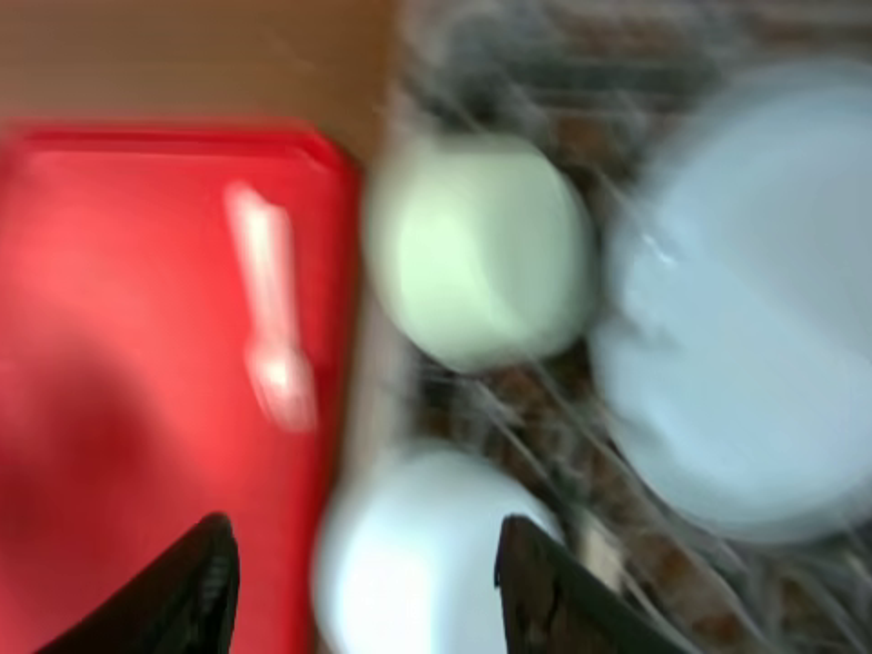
the plate at [782, 289] from gripper fingertips (millimeters) = 237
